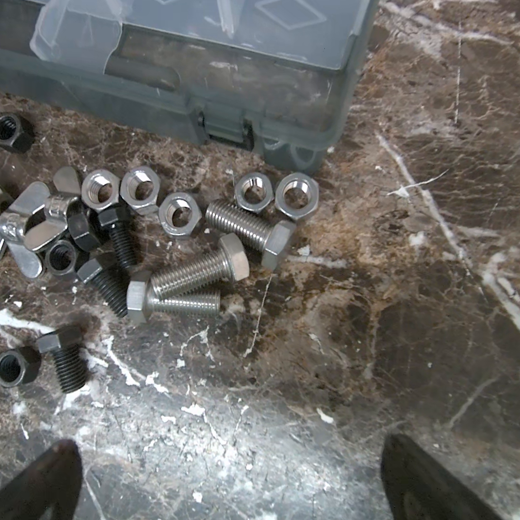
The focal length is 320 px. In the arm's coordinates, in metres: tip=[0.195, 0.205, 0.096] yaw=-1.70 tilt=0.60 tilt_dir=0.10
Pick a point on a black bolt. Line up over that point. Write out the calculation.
Black bolt: at (115, 220)
Going straight down, the gripper lands at: (254, 387)
Gap right in the image ≈ -0.076 m
Gap up in the image ≈ 0.088 m
Image right, in the arm's axes = (cos(yaw), sin(yaw)) = (cos(-1.70), sin(-1.70)) = (-0.129, -0.992)
Image up, in the arm's axes = (-sin(yaw), cos(yaw)) = (0.992, -0.129)
Move = gap right * image right + gap up * image up = -0.076 * (-0.129, -0.992) + 0.088 * (0.992, -0.129) = (0.097, 0.064) m
Target = tip + move = (0.195, 0.205) + (0.097, 0.064) = (0.292, 0.269) m
Length of the move = sqrt(0.097^2 + 0.064^2) = 0.116 m
Lined up before the move (within 0.02 m)? 0.116 >= 0.02, so no
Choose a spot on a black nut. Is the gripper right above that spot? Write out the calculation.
Black nut: at (13, 131)
Going straight down, the gripper lands at: (254, 387)
Gap right in the image ≈ -0.157 m
Gap up in the image ≈ 0.151 m
Image right, in the arm's axes = (cos(yaw), sin(yaw)) = (cos(-1.70), sin(-1.70)) = (-0.129, -0.992)
Image up, in the arm's axes = (-sin(yaw), cos(yaw)) = (0.992, -0.129)
Move = gap right * image right + gap up * image up = -0.157 * (-0.129, -0.992) + 0.151 * (0.992, -0.129) = (0.170, 0.136) m
Target = tip + move = (0.195, 0.205) + (0.170, 0.136) = (0.365, 0.341) m
Length of the move = sqrt(0.170^2 + 0.136^2) = 0.218 m
Lined up (within 0.02 m)? 0.218 >= 0.02, so no
